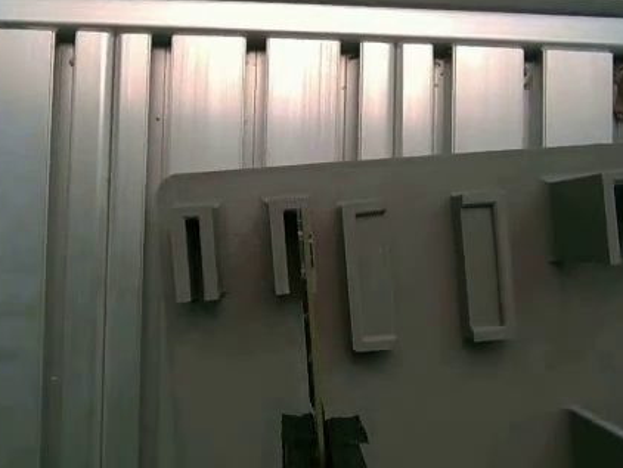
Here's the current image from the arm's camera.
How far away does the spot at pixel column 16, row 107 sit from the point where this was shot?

Roughly 0.235 m.

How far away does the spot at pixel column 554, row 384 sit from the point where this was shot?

Roughly 0.246 m.

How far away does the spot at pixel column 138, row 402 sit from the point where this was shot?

Roughly 0.238 m.

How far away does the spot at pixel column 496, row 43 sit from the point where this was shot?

Roughly 0.253 m.

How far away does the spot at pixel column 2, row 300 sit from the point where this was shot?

Roughly 0.233 m.

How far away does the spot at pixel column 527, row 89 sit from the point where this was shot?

Roughly 0.257 m.

